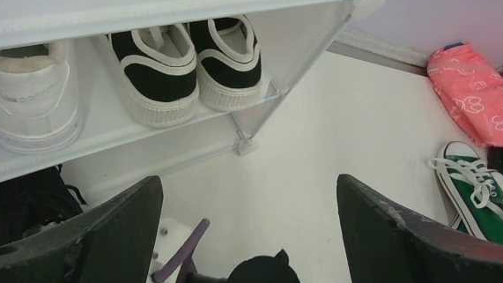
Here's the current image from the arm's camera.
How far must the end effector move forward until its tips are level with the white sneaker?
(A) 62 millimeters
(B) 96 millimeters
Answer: B
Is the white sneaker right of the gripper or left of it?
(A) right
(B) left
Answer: B
